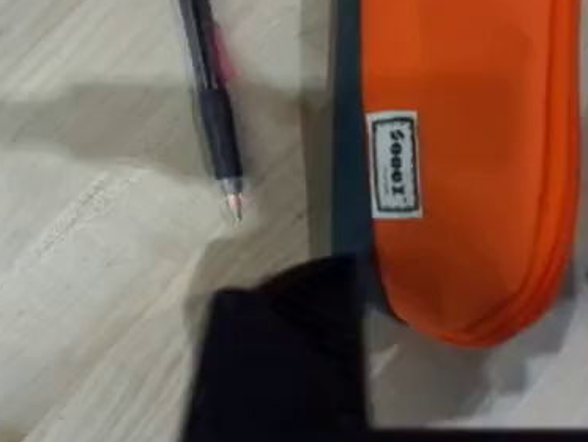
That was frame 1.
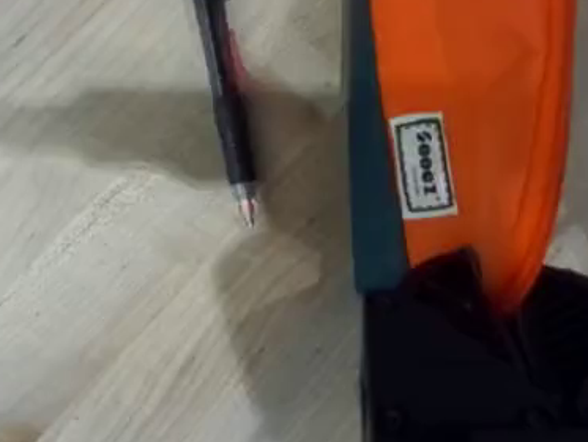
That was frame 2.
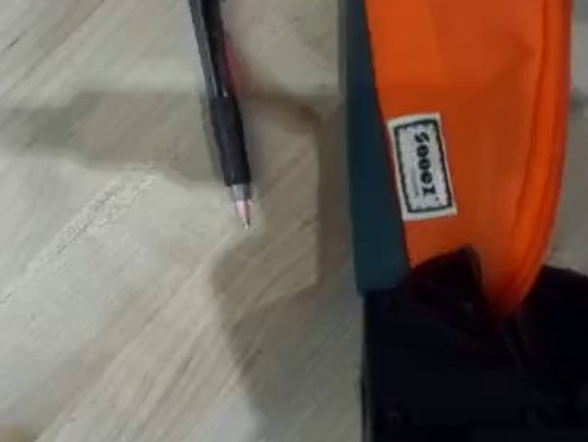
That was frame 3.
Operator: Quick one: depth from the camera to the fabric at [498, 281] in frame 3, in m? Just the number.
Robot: 0.166
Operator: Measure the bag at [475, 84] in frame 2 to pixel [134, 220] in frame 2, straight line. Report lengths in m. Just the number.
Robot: 0.137
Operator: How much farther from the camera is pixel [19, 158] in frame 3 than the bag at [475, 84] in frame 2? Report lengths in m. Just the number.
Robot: 0.050
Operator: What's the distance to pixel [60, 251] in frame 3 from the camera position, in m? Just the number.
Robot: 0.227
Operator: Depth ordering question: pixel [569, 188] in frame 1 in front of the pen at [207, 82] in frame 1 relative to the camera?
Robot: Yes
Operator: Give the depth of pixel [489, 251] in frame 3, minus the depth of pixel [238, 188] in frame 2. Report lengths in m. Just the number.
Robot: -0.060
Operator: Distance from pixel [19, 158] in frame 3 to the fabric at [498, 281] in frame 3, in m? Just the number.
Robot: 0.177
